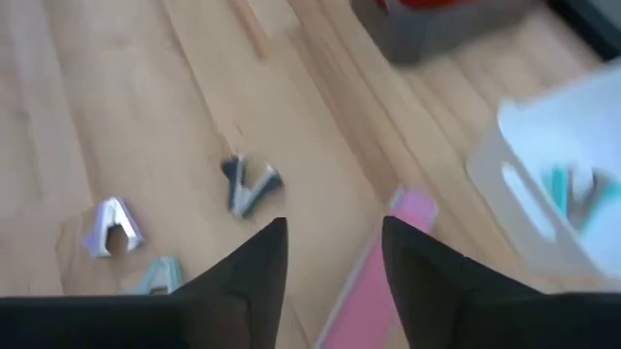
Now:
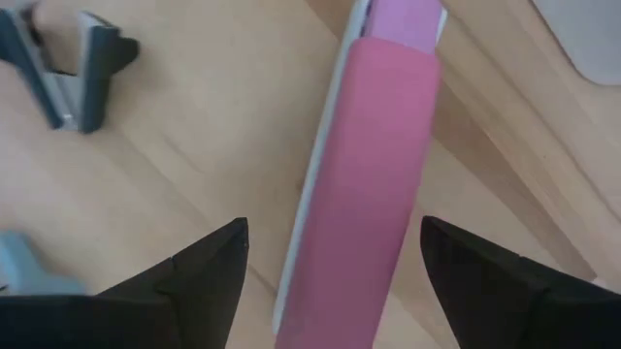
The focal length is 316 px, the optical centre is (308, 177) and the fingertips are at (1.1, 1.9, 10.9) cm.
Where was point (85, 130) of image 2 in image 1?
[242, 216]
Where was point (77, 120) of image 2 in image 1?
[241, 211]
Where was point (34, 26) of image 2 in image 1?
[243, 165]
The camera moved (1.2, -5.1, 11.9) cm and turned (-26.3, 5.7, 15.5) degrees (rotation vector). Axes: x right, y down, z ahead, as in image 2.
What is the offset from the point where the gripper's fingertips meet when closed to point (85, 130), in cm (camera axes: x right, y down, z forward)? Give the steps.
Match in image 1: (242, 216)
Lens distortion: small
Without the rotation = (242, 216) rotated by (26.3, -5.7, -15.5) degrees = (198, 90)
Parallax in x = 198 − 85 = 113 px
Pixels from centre = 198 − 308 = -110 px
Depth = (focal length × move right − pixels from centre × move ahead) ÷ parallax = (316 × 1.2 − (-110) × 11.9) ÷ 113 = (379.2 − (-1309)) ÷ 113 = 1688.2 ÷ 113 = 14.9 cm
Right of the camera = (x − centre x) × depth ÷ focal length = (85 − 308) × 14.9 ÷ 316 = -10.5 cm
Down from the camera = (y − centre y) × depth ÷ focal length = (130 − 177) × 14.9 ÷ 316 = -2.2 cm
From the fingertips = (right, down, depth) − fingertips = (-10.5, -2.2, 14.9) − (1.1, 1.9, 10.9) = (-11.6, -4.1, 4.0) cm
If I closed now, would that point be between the fingertips? no
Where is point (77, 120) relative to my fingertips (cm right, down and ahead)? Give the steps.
Match in image 1: (241, 211)
Lens distortion: small
Without the rotation = (241, 211) rotated by (26.3, -5.7, -15.5) degrees = (195, 85)
Parallax in x = 195 − 77 = 118 px
Pixels from centre = 195 − 308 = -113 px
Depth = (focal length × move right − pixels from centre × move ahead) ÷ parallax = (316 × 1.2 − (-113) × 11.9) ÷ 118 = (379.2 − (-1344.7)) ÷ 118 = 1723.9 ÷ 118 = 14.6 cm
Right of the camera = (x − centre x) × depth ÷ focal length = (77 − 308) × 14.6 ÷ 316 = -10.7 cm
Down from the camera = (y − centre y) × depth ÷ focal length = (120 − 177) × 14.6 ÷ 316 = -2.6 cm
From the fingertips = (right, down, depth) − fingertips = (-10.7, -2.6, 14.6) − (1.1, 1.9, 10.9) = (-11.8, -4.5, 3.7) cm
If I closed now, would that point be between the fingertips? no
